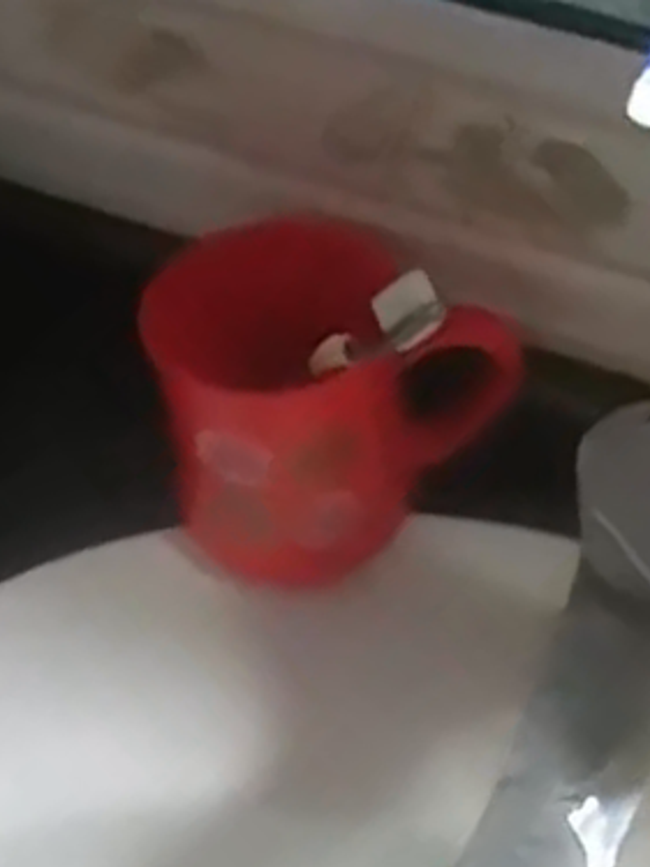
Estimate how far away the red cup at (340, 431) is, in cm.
54.3
